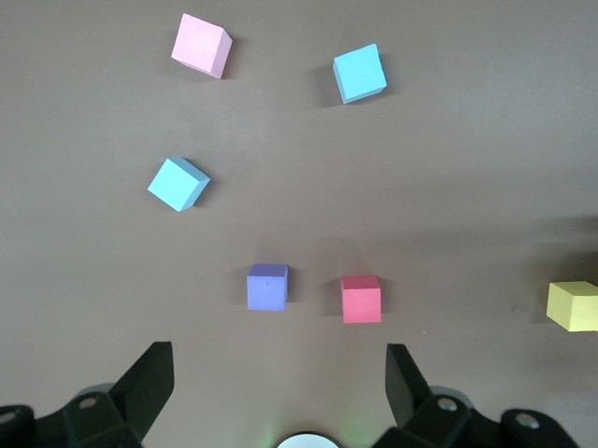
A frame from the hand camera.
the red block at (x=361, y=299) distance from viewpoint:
58.1 cm
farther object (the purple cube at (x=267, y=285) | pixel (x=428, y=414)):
the purple cube at (x=267, y=285)
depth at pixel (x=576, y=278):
62.0 cm
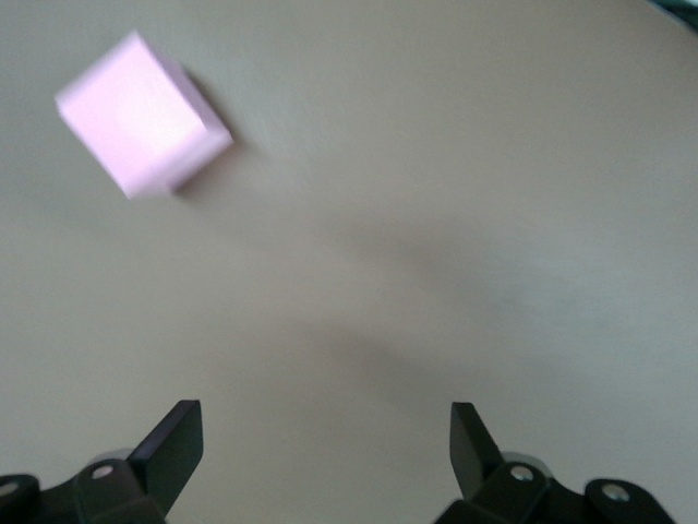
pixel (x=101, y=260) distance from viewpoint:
31.4 cm
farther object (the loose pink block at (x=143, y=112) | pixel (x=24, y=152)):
pixel (x=24, y=152)
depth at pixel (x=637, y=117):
29.8 cm
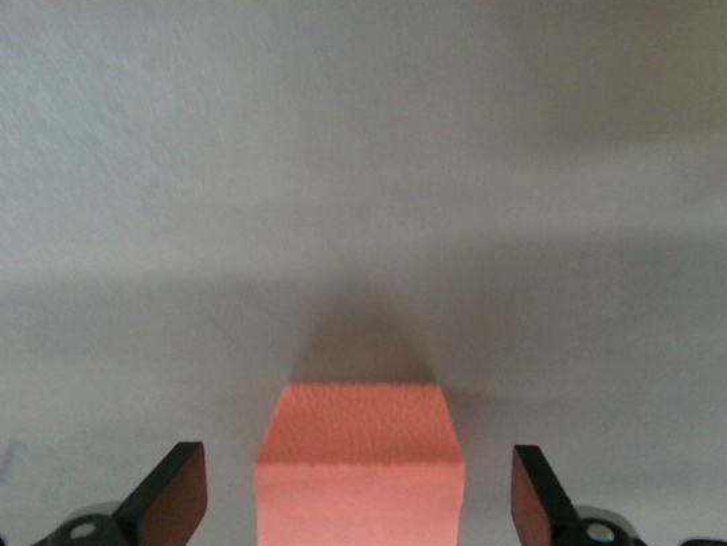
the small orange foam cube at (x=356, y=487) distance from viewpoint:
13.8 cm
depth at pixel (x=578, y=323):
19.4 cm
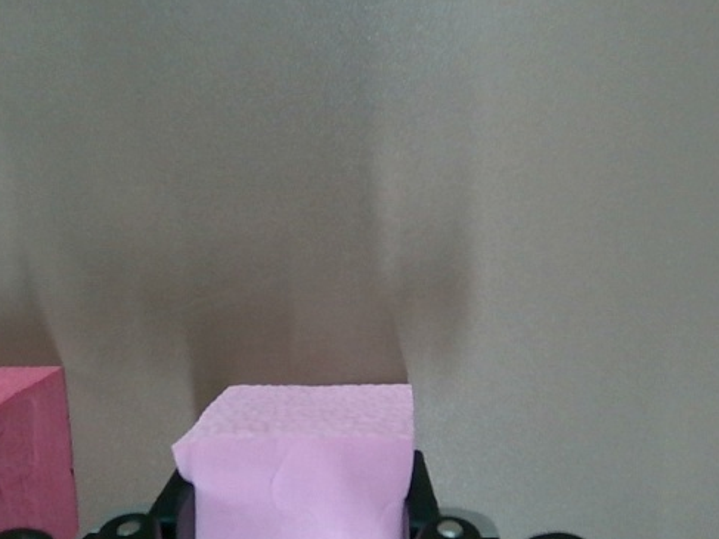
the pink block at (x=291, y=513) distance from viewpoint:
13.2 cm
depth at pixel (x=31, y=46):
17.3 cm
